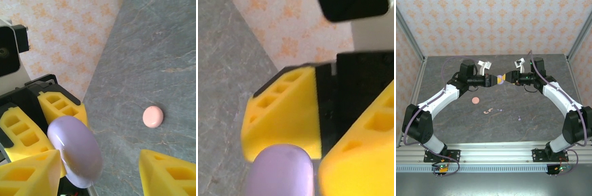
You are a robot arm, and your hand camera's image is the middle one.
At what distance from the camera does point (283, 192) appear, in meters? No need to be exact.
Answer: 0.07 meters
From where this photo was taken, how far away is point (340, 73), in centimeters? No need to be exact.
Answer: 17 centimeters
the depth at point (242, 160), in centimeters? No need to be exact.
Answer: 43 centimeters
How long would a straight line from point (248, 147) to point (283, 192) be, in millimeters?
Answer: 61 millimeters
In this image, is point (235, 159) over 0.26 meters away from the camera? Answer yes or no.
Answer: yes
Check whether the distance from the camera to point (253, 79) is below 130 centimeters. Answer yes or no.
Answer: yes
